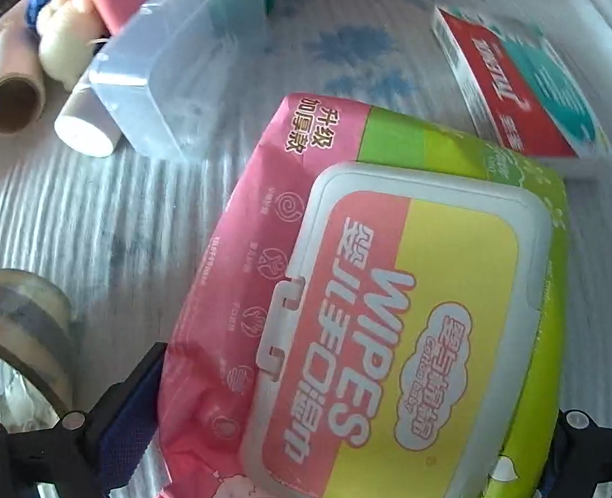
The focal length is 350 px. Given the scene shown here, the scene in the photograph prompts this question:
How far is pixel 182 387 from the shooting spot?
0.082 metres

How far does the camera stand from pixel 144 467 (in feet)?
0.326

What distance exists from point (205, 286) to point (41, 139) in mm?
163

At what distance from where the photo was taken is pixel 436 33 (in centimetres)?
15.8

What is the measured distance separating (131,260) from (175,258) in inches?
0.81

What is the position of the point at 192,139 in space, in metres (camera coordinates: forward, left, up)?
(0.135, 0.048, 0.046)

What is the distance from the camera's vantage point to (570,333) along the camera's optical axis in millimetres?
107

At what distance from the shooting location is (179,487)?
0.068 m

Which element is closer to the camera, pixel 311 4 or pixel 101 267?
pixel 101 267

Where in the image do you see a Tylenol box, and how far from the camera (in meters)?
(517, 85), 0.124 meters

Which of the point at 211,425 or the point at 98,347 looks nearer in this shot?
the point at 211,425

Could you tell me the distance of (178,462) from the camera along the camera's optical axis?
0.073 meters

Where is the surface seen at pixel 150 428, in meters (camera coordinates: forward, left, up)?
(0.084, 0.046, -0.052)

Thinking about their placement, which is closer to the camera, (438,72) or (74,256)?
(74,256)

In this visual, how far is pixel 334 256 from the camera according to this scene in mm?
81

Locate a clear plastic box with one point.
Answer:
(176, 58)

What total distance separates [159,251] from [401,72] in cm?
13.8

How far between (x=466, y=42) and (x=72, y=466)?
211 mm

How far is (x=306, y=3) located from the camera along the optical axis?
0.569 ft
